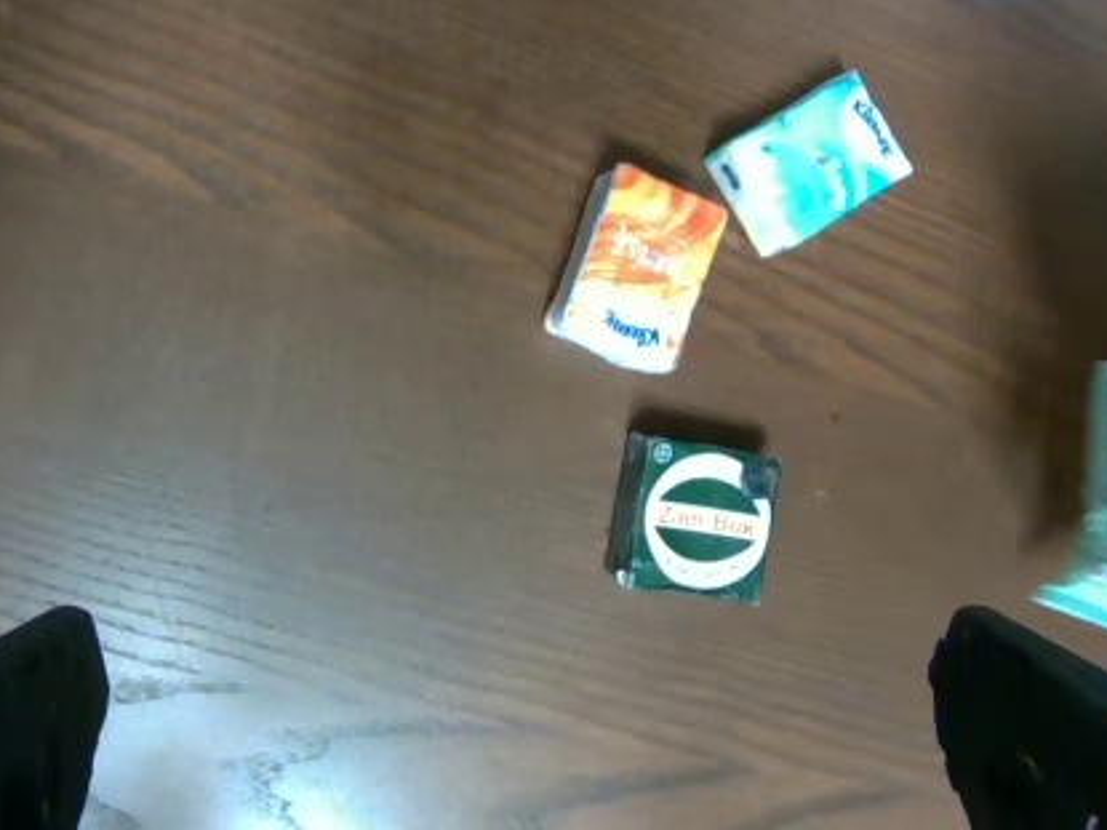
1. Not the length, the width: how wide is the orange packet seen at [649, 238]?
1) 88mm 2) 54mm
2) 54mm
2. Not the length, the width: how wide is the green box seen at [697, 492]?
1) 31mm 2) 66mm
2) 66mm
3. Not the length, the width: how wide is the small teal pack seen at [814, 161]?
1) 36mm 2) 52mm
2) 52mm
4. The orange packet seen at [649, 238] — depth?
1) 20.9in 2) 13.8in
2) 13.8in
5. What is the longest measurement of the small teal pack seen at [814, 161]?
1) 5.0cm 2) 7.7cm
2) 7.7cm
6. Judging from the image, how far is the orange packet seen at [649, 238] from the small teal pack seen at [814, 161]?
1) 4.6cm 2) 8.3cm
2) 8.3cm
